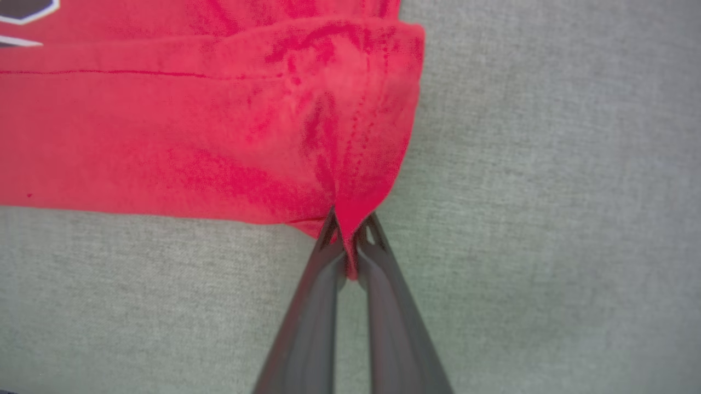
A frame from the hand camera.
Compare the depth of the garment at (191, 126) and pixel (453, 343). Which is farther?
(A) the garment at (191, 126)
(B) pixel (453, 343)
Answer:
B
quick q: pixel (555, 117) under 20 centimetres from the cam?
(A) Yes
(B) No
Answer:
A
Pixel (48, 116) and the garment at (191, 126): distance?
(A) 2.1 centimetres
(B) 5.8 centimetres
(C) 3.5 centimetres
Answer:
B
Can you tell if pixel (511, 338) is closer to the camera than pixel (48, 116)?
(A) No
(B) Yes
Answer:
A
